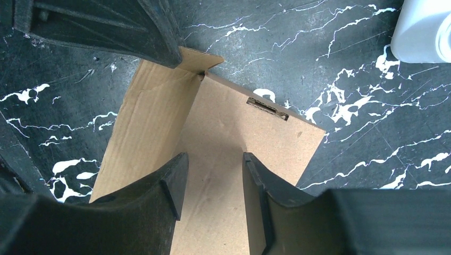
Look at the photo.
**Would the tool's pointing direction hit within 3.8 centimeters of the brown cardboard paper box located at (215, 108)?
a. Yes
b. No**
a. Yes

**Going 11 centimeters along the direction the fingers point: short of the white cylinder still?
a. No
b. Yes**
a. No

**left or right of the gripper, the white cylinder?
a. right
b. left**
a. right

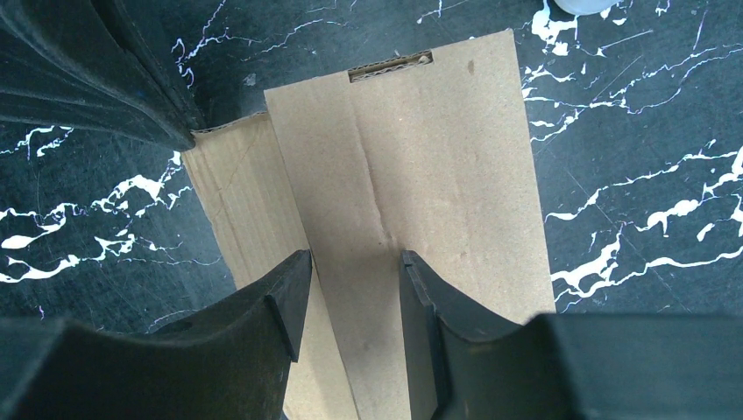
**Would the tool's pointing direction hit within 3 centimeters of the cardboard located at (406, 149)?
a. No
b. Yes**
a. No

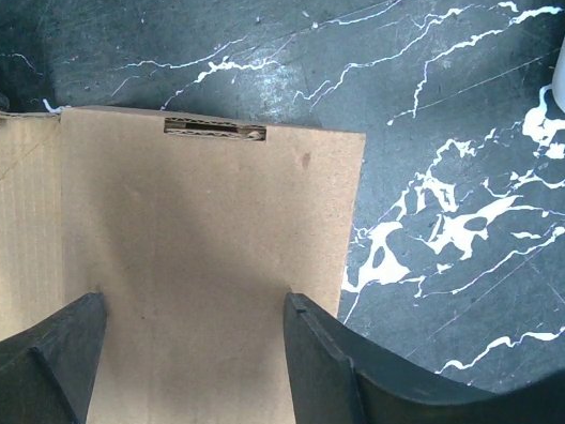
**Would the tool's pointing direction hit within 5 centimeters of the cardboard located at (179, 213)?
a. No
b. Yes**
b. Yes

